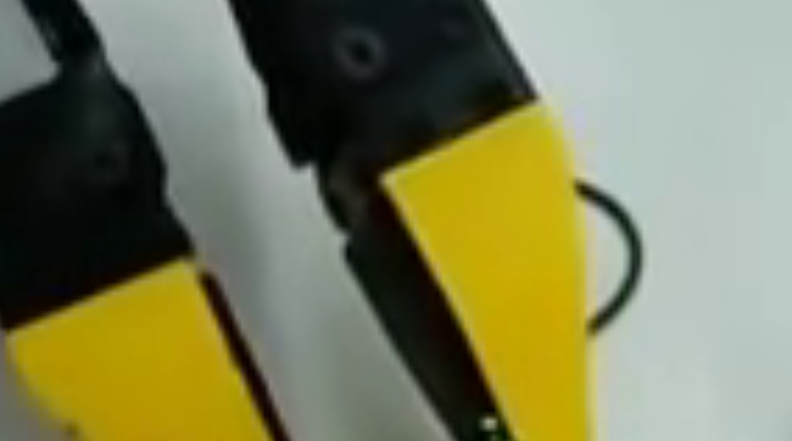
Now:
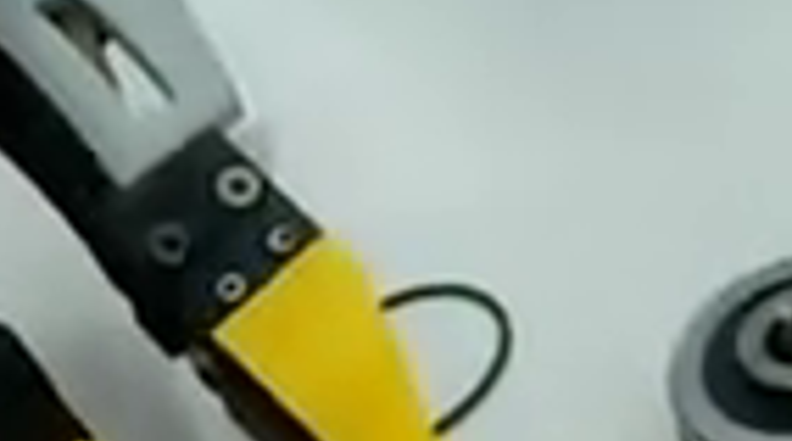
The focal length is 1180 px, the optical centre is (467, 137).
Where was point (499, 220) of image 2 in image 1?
[651, 126]
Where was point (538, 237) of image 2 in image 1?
[692, 160]
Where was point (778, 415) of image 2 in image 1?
out of view
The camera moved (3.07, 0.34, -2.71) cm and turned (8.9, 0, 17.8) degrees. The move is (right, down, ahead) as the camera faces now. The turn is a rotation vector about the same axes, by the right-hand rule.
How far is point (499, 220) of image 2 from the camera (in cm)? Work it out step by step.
In image 1: (651, 126)
Lens distortion: small
Corrected for the turn = (651, 126) rotated by (-8.9, 0, -17.8) degrees = (668, 251)
Shift in x = 668 − 499 = 169 px
Pixels from centre = 668 − 467 = 201 px
Depth = (focal length × move right − pixels from centre × move ahead) / shift = (1180 × 3.07 − 201 × (-2.71)) / 169 = (3622.6 − (-544.71)) / 169 = 4167.31 / 169 = 24.7 cm
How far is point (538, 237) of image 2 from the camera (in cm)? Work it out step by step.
In image 1: (692, 160)
Lens distortion: small
Corrected for the turn = (692, 160) rotated by (-8.9, 0, -17.8) degrees = (719, 271)
Shift in x = 719 − 538 = 181 px
Pixels from centre = 719 − 467 = 252 px
Depth = (focal length × move right − pixels from centre × move ahead) / shift = (1180 × 3.07 − 252 × (-2.71)) / 181 = (3622.6 − (-682.92)) / 181 = 4305.52 / 181 = 23.8 cm
